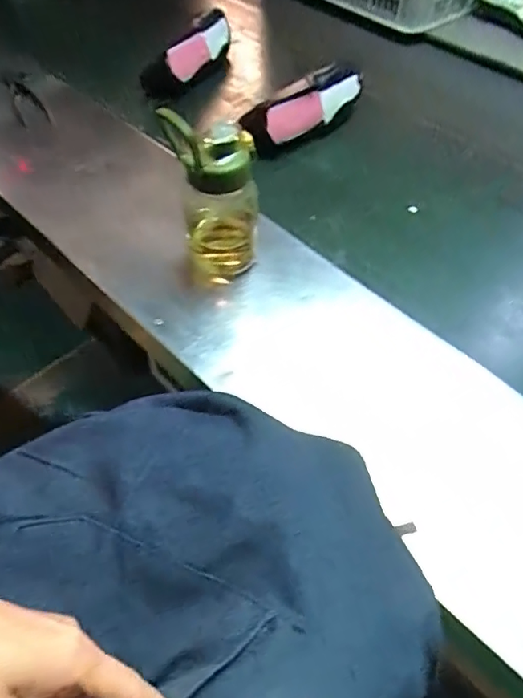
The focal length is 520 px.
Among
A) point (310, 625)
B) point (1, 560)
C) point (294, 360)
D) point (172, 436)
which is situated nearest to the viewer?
point (310, 625)

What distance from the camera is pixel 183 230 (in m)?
0.69

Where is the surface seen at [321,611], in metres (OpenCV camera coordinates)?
(0.040, 0.177, 0.349)

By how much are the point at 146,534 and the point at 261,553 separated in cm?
8.8

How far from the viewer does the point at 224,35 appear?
1132 mm

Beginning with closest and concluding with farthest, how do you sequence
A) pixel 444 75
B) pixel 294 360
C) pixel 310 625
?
pixel 310 625, pixel 294 360, pixel 444 75

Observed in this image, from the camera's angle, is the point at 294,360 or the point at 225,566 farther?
the point at 294,360

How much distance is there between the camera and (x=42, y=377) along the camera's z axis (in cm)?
148.3

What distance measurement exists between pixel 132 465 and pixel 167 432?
0.04m

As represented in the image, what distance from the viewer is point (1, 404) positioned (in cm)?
145.8

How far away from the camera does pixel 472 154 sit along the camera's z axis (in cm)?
89.2

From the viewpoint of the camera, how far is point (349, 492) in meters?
0.42

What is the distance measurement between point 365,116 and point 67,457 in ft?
2.56

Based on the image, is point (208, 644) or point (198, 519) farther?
point (198, 519)

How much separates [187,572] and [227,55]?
3.321ft

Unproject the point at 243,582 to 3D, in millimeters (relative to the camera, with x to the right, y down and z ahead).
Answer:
(-13, 166, 369)

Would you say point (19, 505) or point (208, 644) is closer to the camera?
point (208, 644)

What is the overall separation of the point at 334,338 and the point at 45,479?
340 millimetres

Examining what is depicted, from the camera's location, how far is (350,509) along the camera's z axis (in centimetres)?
41.0

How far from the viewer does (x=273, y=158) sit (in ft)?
2.78

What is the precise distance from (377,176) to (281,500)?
2.015ft

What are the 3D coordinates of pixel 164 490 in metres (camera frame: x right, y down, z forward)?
(-0.075, 0.110, 0.404)

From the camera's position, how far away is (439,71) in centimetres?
98.7
